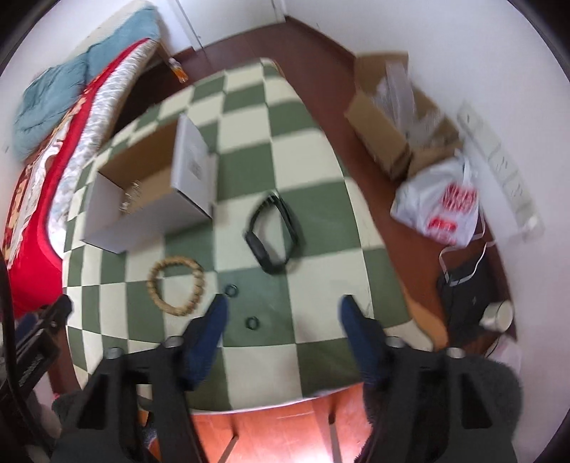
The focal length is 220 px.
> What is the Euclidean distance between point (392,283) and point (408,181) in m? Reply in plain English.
I get 0.514 m.
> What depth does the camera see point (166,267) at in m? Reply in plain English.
The camera is 0.233 m from point (166,267).
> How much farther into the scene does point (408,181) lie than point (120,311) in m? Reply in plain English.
It's 0.334 m farther away.
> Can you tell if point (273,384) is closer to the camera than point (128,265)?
yes
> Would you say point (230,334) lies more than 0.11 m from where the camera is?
yes
